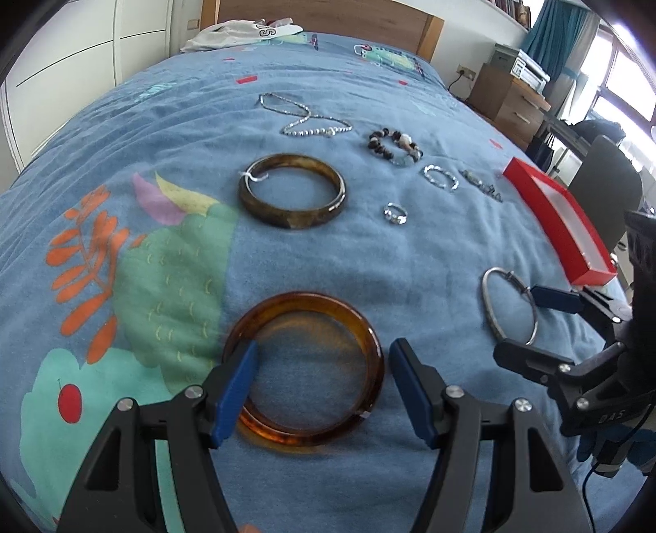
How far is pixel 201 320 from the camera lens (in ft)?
0.362

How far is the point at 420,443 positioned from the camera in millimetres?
96

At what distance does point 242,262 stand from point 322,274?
4.3cm

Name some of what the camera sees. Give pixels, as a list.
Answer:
- small ring [396,213]
- darker brown bangle [292,190]
- beaded bracelet [395,146]
- amber bangle [304,368]

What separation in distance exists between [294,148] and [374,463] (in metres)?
0.227

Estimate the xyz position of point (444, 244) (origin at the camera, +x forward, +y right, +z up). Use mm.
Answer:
(170, 88, 23)

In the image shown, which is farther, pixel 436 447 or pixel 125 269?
pixel 125 269

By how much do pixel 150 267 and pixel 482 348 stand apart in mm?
205

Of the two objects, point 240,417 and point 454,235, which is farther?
point 454,235

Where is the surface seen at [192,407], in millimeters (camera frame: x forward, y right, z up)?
(63, -42, -42)

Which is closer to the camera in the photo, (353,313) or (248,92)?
(353,313)

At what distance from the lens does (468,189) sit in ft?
0.735

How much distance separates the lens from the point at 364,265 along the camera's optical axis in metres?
0.146

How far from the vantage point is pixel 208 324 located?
4.34 inches

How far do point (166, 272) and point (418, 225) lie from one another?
17.0 cm

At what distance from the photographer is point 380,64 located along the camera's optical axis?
2.752 ft

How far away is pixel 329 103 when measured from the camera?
0.277 m

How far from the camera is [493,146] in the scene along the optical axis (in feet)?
1.308
